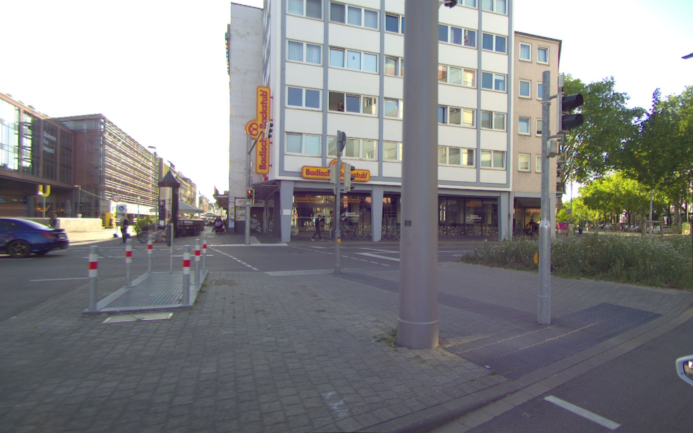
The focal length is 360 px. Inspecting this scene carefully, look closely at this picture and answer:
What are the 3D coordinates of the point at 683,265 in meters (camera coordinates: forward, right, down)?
(7.91, 7.44, 0.98)

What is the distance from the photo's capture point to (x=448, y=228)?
30.2 m

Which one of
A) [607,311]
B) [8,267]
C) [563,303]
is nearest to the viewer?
[607,311]

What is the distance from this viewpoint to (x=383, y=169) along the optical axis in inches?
944

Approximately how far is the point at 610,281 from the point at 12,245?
61.7ft

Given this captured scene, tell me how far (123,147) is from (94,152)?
45.9 ft

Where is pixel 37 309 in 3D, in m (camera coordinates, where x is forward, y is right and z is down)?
(7.30, -6.41, 1.79)

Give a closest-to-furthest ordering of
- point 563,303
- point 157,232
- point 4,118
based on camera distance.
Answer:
1. point 563,303
2. point 157,232
3. point 4,118

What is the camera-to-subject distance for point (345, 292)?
27.8ft

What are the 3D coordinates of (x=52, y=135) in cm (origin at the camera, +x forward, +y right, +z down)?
(6070, -5070, -1376)

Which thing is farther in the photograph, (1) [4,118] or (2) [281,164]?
(1) [4,118]

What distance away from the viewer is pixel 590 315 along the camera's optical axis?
6.40 metres

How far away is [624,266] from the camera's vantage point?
29.8 feet

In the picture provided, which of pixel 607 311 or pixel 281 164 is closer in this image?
pixel 607 311

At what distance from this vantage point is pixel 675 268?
8233 millimetres

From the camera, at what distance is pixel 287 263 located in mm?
13413

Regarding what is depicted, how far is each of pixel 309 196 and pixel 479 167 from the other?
41.9 ft

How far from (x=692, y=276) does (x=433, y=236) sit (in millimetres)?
7180

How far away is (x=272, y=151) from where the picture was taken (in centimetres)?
2192

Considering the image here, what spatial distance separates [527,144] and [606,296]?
23.6m

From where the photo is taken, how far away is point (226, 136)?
113 ft

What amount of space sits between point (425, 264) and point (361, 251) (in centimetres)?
1301

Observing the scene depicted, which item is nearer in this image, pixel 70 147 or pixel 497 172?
pixel 497 172
